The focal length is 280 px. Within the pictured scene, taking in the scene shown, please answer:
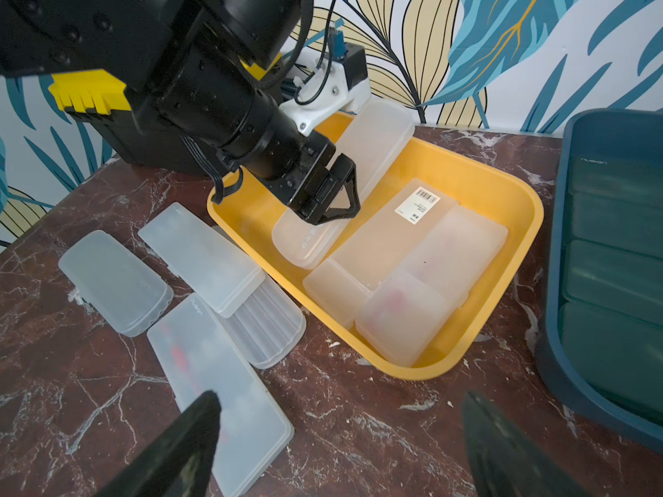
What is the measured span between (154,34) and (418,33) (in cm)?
43.0

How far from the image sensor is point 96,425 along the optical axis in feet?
1.01

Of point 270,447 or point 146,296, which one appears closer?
point 270,447

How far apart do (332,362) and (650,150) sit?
45.3 centimetres

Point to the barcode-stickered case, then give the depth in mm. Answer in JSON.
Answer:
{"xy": [403, 224], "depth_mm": 346}

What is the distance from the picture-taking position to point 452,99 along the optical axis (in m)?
0.49

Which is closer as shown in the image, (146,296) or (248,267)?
(248,267)

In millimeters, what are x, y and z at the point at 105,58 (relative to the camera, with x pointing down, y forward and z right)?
(-88, 140, -112)

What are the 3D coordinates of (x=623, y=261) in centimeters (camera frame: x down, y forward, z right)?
(1.3, 27.3, 29.4)

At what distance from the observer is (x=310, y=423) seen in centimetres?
27.4

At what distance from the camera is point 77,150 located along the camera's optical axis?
0.62 metres

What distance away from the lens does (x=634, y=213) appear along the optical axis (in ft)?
0.98

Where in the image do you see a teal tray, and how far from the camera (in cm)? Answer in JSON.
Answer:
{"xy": [552, 280], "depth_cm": 23.2}

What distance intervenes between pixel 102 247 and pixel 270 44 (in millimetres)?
419

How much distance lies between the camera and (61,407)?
1.069 feet

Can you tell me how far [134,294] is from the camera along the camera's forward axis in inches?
14.82

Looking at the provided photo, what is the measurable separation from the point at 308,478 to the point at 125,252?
38.5cm

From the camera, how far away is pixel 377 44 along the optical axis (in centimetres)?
47.0

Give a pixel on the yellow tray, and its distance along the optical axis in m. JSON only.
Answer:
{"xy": [421, 372], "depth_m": 0.213}

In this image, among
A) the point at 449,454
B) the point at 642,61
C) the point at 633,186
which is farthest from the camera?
the point at 642,61
